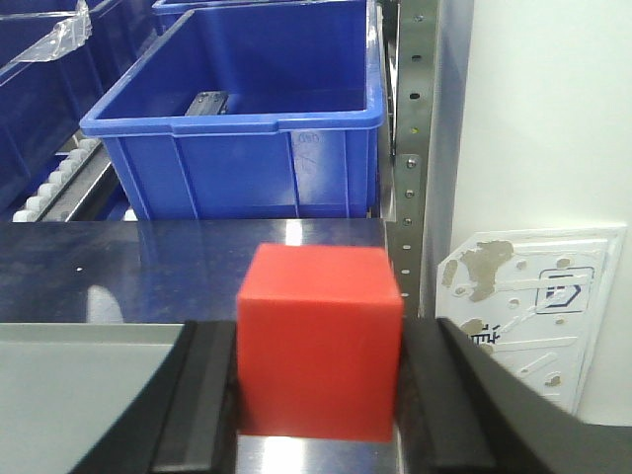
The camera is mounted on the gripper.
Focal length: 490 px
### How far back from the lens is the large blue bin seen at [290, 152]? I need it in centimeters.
About 55.6 cm from the camera.

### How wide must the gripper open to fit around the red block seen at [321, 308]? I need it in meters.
Best guess: 0.032 m.

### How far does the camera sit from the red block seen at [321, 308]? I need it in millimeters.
95 mm.

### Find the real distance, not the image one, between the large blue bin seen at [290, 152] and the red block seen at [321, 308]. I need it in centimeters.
My estimate is 47.3 cm.

